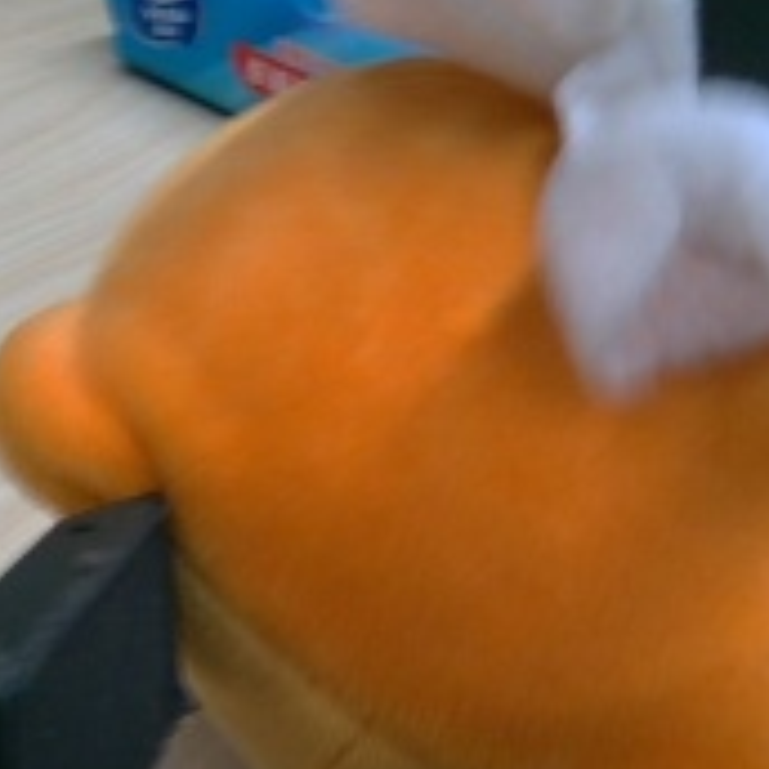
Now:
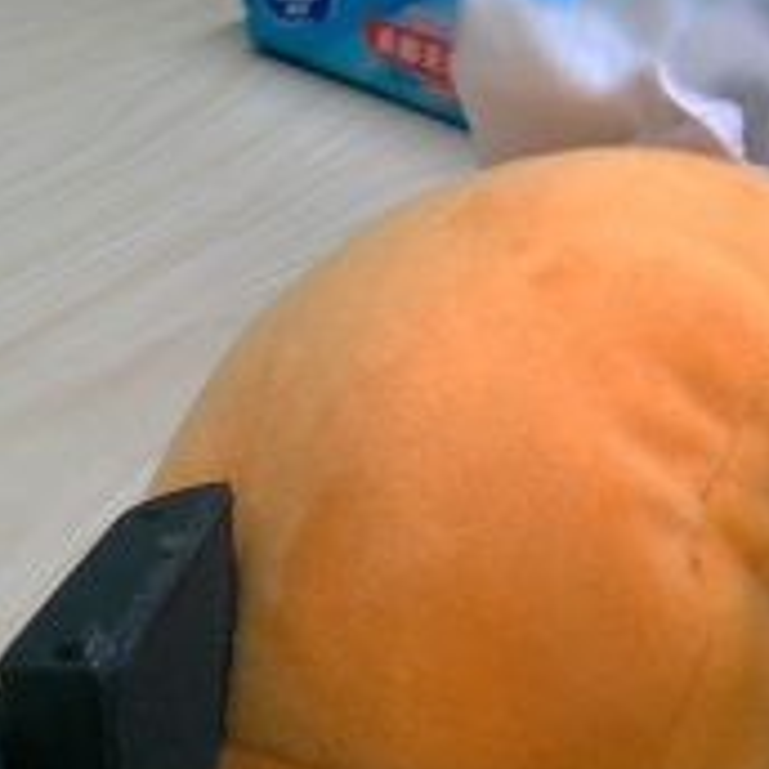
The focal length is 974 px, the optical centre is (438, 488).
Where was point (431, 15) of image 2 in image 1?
[302, 50]
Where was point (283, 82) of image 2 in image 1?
[149, 105]
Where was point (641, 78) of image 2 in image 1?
moved
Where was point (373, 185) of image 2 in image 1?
hidden
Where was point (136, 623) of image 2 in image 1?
on the gripper
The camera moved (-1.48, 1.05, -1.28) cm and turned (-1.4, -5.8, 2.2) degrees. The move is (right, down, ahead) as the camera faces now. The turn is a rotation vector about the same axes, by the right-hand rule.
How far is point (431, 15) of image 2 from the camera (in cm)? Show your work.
In image 1: (302, 50)
Lens distortion: small
With the camera's turn undone = (302, 50) rotated by (1.4, 5.8, -2.2) degrees = (383, 29)
Shift in x = 383 - 431 = -48 px
Pixels from centre = 383 - 438 = -55 px
Depth = (focal length × move right - pixels from centre × move ahead) / shift = (974 × (-1.48) - (-55) × (-1.28)) / (-48) = (-1441.52 - 70.4) / (-48) = -1511.92 / (-48) = 31.5 cm
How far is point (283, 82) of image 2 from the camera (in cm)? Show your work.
In image 1: (149, 105)
Lens distortion: small
With the camera's turn undone = (149, 105) rotated by (1.4, 5.8, -2.2) degrees = (237, 97)
Shift in x = 237 - 283 = -46 px
Pixels from centre = 237 - 438 = -201 px
Depth = (focal length × move right - pixels from centre × move ahead) / shift = (974 × (-1.48) - (-201) × (-1.28)) / (-46) = (-1441.52 - 257.28) / (-46) = -1698.8 / (-46) = 36.9 cm
